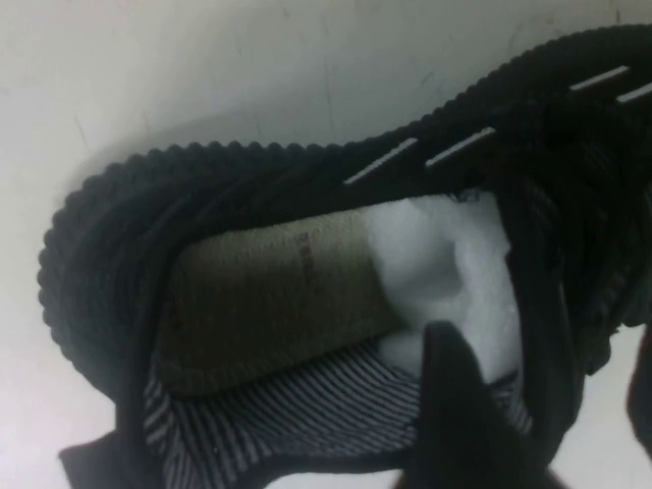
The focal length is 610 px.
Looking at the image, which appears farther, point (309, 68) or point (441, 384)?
point (309, 68)

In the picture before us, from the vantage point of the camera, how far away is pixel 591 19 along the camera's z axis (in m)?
0.230

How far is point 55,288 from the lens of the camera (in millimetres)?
176

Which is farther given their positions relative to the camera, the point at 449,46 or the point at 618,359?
the point at 618,359

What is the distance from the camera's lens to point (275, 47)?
0.203m

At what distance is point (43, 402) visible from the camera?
0.215 meters

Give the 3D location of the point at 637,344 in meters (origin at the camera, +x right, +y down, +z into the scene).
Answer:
(0.148, 0.043, 0.286)

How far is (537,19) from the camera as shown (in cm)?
22.5

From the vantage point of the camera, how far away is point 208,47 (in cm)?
19.7

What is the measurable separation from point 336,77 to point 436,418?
15.3 centimetres

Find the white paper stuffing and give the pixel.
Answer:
(438, 265)

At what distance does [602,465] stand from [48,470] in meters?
0.251

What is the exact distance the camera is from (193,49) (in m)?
0.195

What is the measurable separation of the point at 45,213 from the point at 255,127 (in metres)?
0.073

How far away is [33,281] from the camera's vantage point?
20.1 centimetres

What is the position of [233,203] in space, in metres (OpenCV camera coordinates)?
(-0.022, -0.013, 0.163)

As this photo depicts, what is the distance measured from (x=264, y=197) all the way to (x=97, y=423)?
0.384 feet

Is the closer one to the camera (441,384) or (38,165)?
(441,384)
